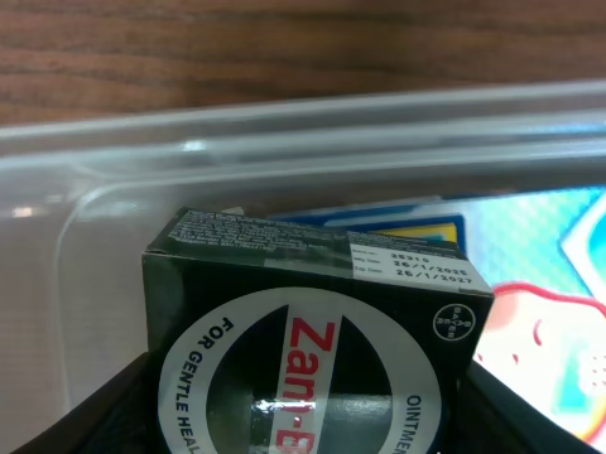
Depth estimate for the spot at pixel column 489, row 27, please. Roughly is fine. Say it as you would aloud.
fifteen centimetres
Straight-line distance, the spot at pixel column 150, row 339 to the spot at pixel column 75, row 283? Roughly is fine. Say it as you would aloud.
ten centimetres
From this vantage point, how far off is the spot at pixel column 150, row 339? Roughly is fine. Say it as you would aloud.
eight centimetres
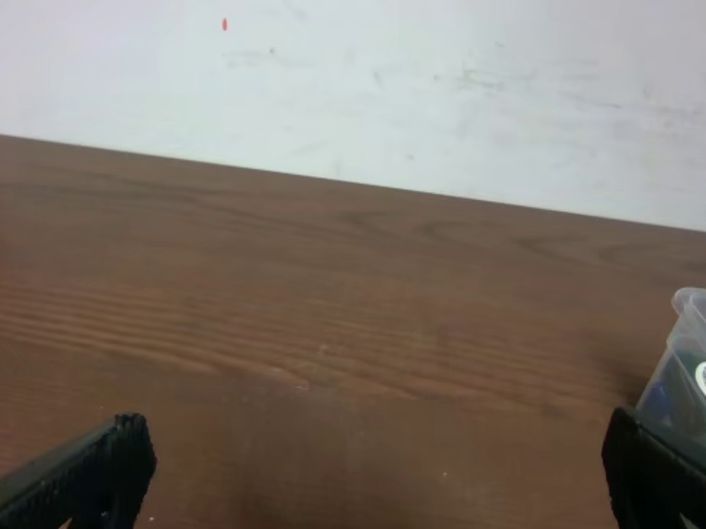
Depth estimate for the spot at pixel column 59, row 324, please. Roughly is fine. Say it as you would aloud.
thirty-five centimetres
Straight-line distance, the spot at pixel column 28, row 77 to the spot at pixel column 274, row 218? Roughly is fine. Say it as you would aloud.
thirty-five centimetres
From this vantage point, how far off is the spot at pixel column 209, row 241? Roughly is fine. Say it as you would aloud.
forty-six centimetres
